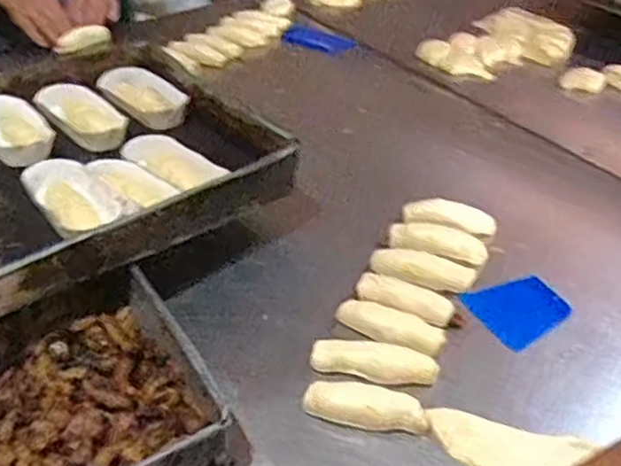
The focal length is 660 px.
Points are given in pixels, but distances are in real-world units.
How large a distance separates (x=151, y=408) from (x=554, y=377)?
35.6 cm

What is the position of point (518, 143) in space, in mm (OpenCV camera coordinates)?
(295, -126, 940)

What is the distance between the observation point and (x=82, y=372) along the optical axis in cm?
58.4

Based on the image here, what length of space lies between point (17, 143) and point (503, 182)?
25.50 inches

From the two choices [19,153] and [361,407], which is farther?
[19,153]

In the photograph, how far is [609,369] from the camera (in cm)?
60.5

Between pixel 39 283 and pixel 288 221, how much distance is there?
0.898 feet

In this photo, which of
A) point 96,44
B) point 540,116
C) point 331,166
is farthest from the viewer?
point 540,116

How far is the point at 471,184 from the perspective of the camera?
37.90 inches

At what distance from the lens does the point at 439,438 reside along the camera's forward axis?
1.785 ft

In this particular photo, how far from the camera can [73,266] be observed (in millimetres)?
582

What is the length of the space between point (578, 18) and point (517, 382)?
0.873 meters

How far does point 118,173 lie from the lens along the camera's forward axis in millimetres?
707

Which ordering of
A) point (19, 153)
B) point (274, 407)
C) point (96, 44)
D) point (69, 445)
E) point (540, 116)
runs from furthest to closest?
1. point (540, 116)
2. point (96, 44)
3. point (19, 153)
4. point (274, 407)
5. point (69, 445)

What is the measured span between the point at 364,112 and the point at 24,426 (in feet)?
2.040

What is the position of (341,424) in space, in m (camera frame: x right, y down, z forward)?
(0.026, 0.162, 0.556)

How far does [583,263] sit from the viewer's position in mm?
727

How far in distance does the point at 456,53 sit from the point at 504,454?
780 mm

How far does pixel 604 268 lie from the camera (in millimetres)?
724

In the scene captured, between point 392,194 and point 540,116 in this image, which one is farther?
point 540,116

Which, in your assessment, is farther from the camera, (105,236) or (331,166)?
(331,166)

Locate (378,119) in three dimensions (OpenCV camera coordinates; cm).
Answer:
(9.8, -16.4, 95.0)

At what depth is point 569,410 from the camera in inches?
22.36
